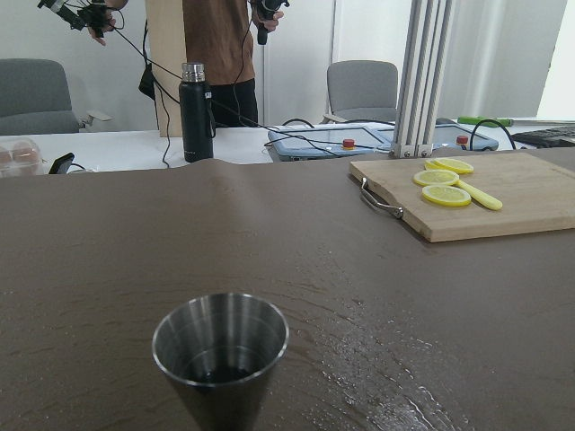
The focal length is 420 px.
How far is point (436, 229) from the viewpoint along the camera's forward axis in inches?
17.59

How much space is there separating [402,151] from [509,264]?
32.4 cm

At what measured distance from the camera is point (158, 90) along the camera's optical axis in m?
1.160

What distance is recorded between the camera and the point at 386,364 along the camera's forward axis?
29.3 cm

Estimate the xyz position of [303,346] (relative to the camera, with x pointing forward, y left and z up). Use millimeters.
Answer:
(308, -11, -95)

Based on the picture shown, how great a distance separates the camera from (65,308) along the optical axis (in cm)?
34.0

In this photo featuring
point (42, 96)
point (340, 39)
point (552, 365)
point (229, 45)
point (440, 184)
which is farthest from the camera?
point (340, 39)

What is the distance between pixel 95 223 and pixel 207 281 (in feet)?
0.605

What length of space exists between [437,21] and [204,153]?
0.593 m

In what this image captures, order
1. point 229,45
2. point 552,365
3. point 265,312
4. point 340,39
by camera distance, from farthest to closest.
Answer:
point 340,39 > point 229,45 > point 552,365 > point 265,312

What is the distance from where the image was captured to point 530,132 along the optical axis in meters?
1.298

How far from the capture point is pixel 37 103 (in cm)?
201.5

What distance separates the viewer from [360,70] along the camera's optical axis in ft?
7.290

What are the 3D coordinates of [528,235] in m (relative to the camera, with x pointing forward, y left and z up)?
(0.475, -0.274, -0.020)

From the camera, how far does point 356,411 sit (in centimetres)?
25.7

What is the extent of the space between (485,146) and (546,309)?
84.3 cm

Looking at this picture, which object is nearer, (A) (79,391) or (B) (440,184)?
(A) (79,391)

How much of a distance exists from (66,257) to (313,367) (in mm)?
274

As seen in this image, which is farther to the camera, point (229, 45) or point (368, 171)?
point (229, 45)

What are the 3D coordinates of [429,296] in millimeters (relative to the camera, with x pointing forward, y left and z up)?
(367, -124, -69)

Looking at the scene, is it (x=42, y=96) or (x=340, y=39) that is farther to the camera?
(x=340, y=39)

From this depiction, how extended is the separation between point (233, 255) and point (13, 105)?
6.768 feet

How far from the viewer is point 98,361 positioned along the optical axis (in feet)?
0.950
